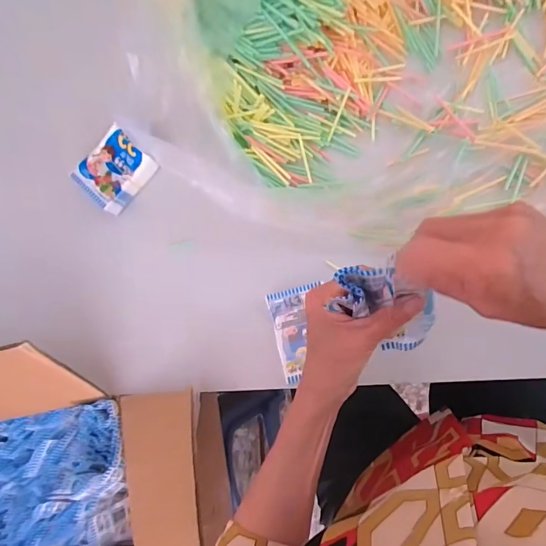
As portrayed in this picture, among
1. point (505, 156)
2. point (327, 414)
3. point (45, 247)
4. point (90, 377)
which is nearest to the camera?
point (327, 414)

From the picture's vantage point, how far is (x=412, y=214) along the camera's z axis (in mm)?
430

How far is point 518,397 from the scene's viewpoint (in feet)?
1.764

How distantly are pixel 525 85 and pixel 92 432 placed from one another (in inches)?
24.88

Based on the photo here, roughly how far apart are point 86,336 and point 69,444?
13.6 cm

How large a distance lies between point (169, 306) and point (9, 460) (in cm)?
29.1

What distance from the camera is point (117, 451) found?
1.560 feet

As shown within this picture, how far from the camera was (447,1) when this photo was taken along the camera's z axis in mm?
458

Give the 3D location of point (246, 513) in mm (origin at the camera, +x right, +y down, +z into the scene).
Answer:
(-23, 212, 328)

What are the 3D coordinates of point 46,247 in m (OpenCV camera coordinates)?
(-0.625, -0.056, 1.241)

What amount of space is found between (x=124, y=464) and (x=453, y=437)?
0.388m

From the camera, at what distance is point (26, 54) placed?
3.924ft

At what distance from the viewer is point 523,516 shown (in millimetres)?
215

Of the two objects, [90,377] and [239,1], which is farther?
[90,377]

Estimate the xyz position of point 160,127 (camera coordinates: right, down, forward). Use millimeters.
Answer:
(-108, -142, 441)

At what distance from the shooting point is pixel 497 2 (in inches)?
17.73

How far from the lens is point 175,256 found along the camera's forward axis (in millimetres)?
588

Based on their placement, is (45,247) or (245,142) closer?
(245,142)

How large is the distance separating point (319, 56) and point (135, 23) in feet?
0.607

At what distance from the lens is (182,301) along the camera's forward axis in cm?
58.4

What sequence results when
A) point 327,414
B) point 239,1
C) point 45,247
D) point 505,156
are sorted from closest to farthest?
point 327,414, point 505,156, point 239,1, point 45,247

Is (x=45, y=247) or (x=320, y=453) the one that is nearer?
(x=320, y=453)
